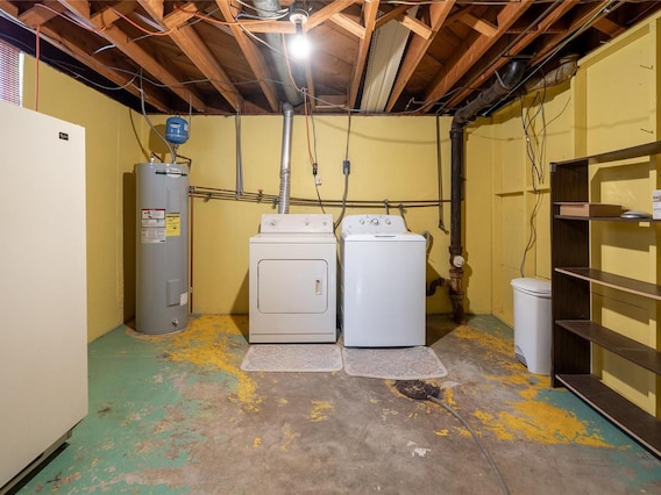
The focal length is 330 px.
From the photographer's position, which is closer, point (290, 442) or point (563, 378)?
point (290, 442)

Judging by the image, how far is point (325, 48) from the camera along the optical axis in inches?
103

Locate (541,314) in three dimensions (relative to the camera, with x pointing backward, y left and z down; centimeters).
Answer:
(-220, -142, 45)

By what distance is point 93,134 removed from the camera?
9.08 feet

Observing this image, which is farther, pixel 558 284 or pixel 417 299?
pixel 417 299

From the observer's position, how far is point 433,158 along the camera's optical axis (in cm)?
351

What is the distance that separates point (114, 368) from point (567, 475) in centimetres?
269

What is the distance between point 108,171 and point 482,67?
333 cm

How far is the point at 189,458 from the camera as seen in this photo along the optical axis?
1.48 metres

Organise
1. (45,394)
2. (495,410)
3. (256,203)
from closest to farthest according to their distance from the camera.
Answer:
(45,394)
(495,410)
(256,203)

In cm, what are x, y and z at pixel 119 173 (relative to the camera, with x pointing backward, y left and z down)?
(-311, 201, -70)

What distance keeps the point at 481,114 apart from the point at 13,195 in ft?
11.9

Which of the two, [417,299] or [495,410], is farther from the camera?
[417,299]

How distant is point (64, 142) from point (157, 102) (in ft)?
7.06

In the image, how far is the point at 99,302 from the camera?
2.88 m

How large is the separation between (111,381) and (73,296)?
0.95 meters

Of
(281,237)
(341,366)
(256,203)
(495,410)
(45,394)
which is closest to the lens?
(45,394)

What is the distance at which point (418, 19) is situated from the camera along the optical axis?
6.45 ft

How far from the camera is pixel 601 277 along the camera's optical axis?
1852 millimetres

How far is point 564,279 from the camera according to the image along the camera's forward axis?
2.05 m

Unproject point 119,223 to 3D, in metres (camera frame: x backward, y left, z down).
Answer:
(-3.12, 2.01, -0.23)

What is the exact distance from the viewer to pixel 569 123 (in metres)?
2.35

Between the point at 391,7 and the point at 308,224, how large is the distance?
1.85 m
